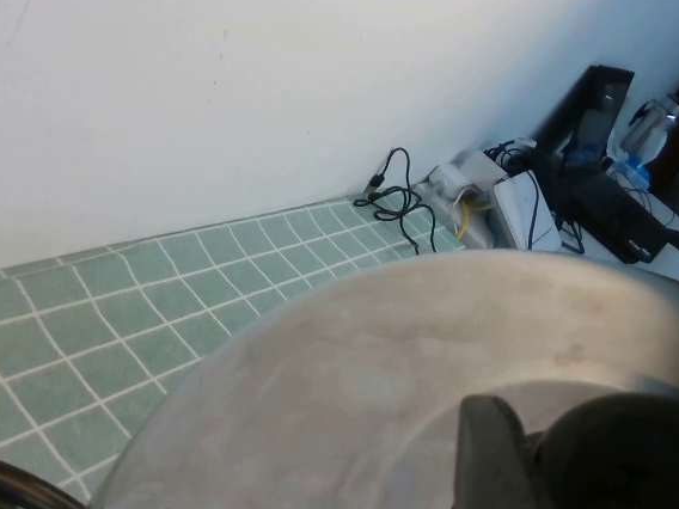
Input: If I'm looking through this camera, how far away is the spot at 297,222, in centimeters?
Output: approximately 89 centimeters
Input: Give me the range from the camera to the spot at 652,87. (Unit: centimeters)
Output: approximately 204 centimeters
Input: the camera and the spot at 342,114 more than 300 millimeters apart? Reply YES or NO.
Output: YES
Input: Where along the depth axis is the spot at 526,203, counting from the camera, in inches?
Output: approximately 48 inches
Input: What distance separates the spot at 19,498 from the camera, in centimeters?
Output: approximately 29 centimeters
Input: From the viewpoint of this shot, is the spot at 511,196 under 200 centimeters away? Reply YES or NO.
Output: YES
